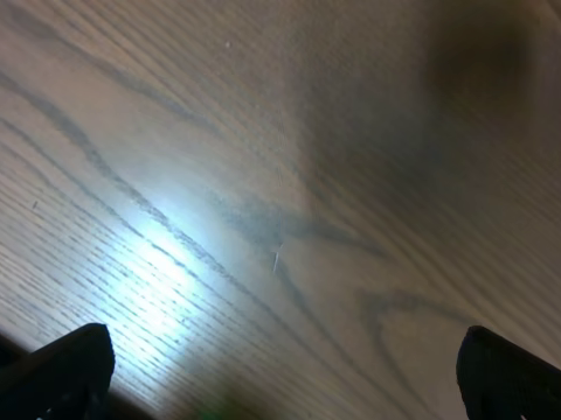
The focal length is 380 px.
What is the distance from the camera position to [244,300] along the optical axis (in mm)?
260

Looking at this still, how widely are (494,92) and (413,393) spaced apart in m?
0.214

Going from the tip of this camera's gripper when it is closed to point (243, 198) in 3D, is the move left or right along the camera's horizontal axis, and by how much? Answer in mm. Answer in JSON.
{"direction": "left", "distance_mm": 23}

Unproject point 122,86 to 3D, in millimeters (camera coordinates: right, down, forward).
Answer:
(-101, -79, 242)

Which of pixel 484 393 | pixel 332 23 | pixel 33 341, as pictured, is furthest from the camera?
pixel 33 341

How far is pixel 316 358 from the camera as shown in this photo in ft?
0.869

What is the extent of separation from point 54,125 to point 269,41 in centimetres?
14.9

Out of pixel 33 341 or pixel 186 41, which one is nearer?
pixel 186 41

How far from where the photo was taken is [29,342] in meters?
0.262

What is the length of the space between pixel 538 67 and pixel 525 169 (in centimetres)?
6.6

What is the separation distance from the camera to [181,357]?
0.867ft

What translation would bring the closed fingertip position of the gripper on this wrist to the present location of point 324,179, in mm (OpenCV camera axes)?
(30, -54, 155)

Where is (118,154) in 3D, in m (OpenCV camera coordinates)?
(-0.105, -0.036, 0.247)

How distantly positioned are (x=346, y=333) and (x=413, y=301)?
0.166ft

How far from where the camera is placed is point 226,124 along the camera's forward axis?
0.245 m

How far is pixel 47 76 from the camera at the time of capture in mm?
241

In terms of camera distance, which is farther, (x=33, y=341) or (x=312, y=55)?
(x=33, y=341)

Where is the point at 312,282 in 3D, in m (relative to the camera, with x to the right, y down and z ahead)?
(0.022, 0.050, 0.258)

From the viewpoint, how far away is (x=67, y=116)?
0.800 ft

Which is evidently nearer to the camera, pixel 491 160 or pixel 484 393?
pixel 484 393

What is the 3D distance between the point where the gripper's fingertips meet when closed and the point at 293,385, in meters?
0.194

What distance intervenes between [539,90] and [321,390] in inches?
9.82

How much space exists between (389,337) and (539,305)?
0.107 metres

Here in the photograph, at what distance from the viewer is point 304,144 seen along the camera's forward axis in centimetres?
24.7

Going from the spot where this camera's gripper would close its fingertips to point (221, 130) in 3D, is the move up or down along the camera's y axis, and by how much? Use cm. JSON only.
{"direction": "up", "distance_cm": 8.5}

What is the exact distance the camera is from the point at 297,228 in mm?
254

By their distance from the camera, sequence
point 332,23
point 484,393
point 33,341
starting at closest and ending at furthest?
point 484,393
point 332,23
point 33,341
